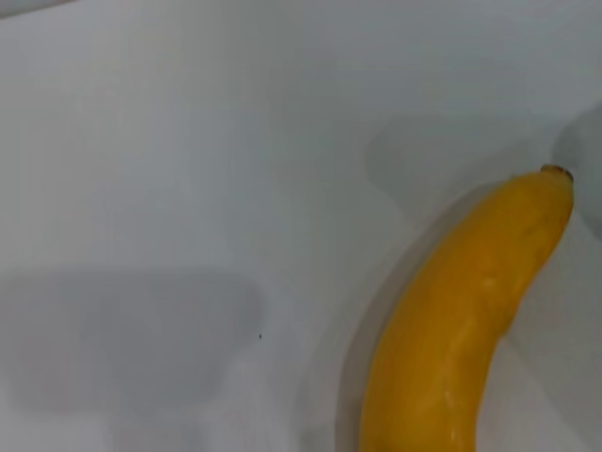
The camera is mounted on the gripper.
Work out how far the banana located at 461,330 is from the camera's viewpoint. 21.6 centimetres
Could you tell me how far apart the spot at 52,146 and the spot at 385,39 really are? 18.4 centimetres
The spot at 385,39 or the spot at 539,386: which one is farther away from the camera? the spot at 385,39
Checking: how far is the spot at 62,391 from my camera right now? 24.8 centimetres
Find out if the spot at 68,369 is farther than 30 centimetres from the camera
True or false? false
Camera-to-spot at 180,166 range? 28.3 centimetres
